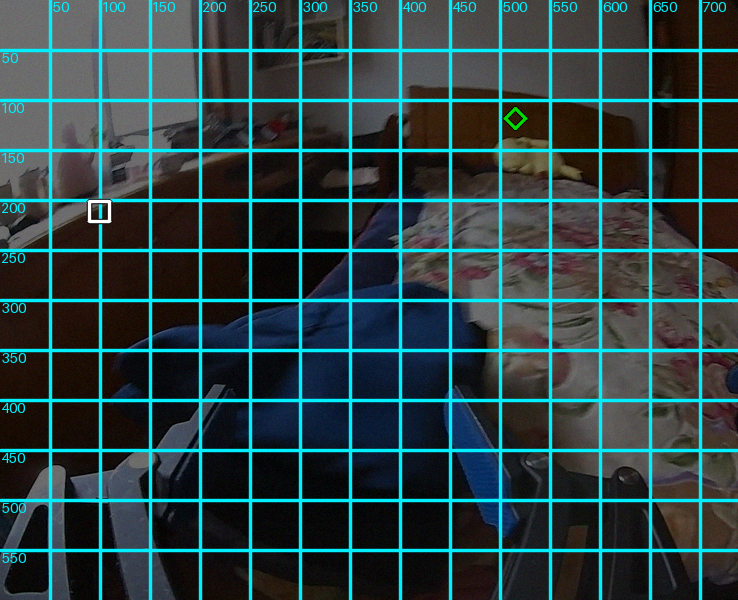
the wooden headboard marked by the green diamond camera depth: 159 centimeters
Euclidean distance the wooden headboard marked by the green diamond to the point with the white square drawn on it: 191 centimeters
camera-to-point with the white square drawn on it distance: 52 centimeters
